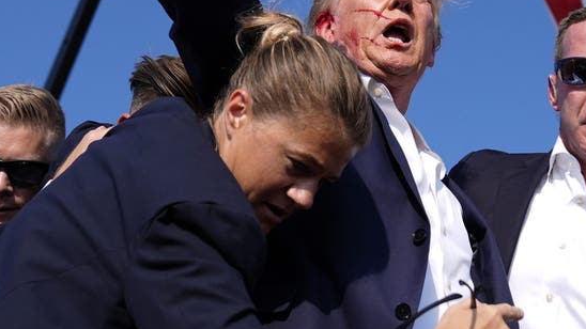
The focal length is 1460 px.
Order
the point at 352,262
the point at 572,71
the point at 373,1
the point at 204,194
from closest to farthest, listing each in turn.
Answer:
the point at 204,194
the point at 352,262
the point at 373,1
the point at 572,71

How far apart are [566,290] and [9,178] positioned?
7.27 feet

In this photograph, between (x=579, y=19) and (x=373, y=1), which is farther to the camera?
(x=579, y=19)

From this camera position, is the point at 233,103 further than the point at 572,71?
No

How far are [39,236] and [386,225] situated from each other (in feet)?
3.38

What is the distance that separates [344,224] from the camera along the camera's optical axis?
146 inches

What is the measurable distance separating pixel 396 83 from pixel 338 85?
1127 mm

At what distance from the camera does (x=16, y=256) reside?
10.0 feet

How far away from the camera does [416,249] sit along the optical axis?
3.74m

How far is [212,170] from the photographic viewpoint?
3184mm

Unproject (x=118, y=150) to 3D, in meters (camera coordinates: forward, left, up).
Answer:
(3.26, 0.38, 0.03)

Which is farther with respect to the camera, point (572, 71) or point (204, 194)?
point (572, 71)

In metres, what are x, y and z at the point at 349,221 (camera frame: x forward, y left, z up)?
(3.72, -0.14, -0.15)

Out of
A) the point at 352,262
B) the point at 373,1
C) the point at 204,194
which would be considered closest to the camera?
the point at 204,194

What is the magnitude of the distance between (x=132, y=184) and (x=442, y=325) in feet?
2.49

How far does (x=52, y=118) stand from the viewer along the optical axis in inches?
234

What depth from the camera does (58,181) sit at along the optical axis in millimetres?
3275

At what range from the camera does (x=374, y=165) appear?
12.7 ft

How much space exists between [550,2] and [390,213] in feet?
19.5

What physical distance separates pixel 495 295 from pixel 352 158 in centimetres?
65

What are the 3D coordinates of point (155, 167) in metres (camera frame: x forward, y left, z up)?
(3.16, 0.29, -0.01)

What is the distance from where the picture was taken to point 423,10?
4565 mm

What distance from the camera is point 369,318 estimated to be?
3.54 m
